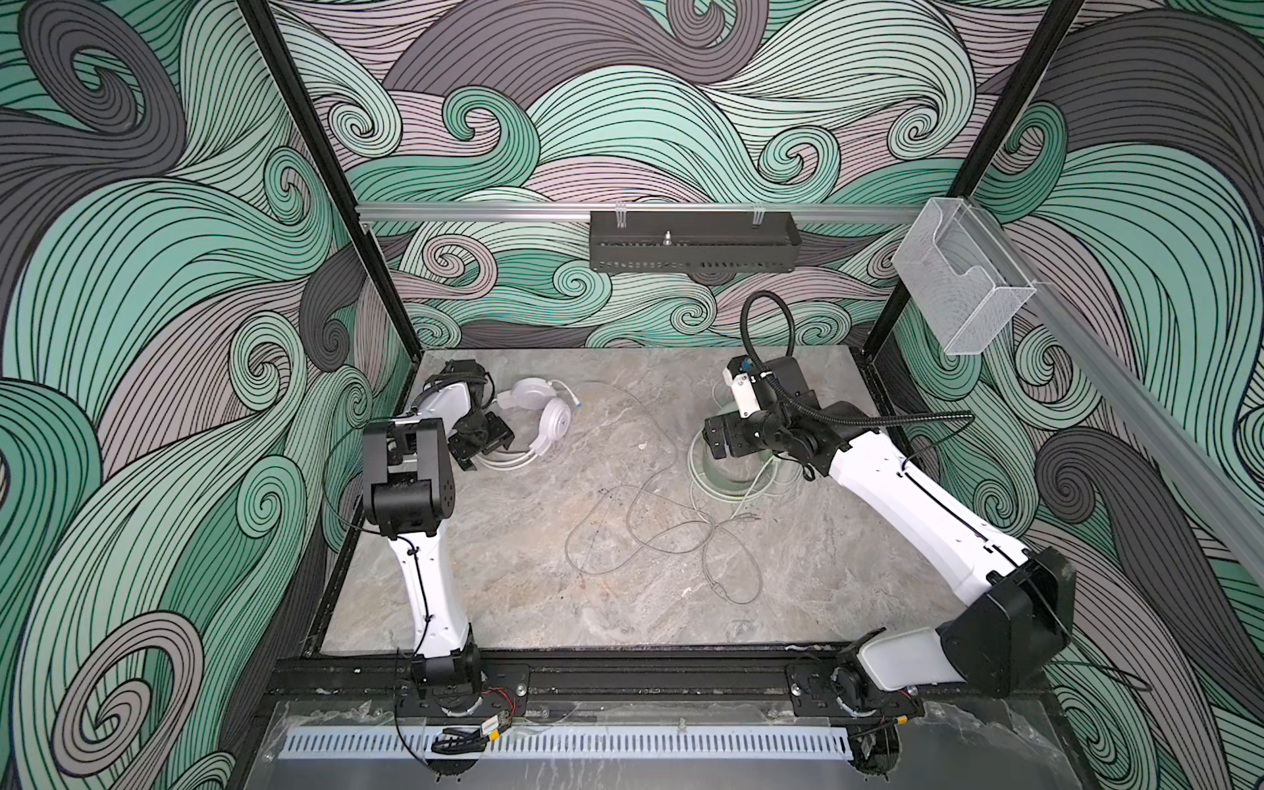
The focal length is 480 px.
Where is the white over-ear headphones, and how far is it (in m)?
(532, 394), 1.069 m
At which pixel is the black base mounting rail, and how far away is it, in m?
(318, 675), 0.777 m
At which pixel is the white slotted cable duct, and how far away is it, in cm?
(593, 742), 70.8 cm
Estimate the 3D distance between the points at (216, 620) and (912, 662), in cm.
91.0
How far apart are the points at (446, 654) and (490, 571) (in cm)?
24.1
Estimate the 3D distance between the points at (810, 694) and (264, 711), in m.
0.838
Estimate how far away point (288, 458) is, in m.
0.814
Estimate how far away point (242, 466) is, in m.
0.715
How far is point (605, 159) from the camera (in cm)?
91.7
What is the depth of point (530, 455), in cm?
100.1
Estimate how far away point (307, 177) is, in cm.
86.9
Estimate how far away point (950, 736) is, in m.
0.712
